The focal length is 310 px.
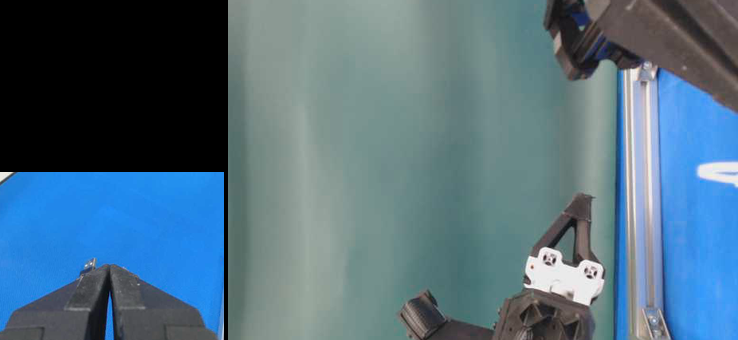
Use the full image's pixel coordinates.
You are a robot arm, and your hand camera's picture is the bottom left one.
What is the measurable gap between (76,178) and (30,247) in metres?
0.128

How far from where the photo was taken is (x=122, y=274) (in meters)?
0.125

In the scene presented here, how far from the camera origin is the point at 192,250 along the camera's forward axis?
327mm

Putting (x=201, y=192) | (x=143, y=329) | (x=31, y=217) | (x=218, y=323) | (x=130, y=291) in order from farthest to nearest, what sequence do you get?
(x=201, y=192)
(x=31, y=217)
(x=218, y=323)
(x=130, y=291)
(x=143, y=329)

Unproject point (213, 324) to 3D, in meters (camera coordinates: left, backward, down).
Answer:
(-0.090, -0.270, 0.060)

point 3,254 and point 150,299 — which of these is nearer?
point 150,299

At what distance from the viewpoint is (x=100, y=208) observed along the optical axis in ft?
1.141

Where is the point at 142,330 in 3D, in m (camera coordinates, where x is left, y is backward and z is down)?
(-0.007, -0.072, 0.017)

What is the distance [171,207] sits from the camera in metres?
0.372

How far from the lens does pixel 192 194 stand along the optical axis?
399mm

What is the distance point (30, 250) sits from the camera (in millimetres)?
289

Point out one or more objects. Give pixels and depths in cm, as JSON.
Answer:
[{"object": "plug", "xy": [89, 265], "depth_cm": 28.3}]

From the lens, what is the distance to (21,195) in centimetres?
34.1

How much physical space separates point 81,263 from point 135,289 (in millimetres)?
190

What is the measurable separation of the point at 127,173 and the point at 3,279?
224mm

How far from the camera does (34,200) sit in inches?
13.30

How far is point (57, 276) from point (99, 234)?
70 mm

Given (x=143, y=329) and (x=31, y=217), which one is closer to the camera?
(x=143, y=329)
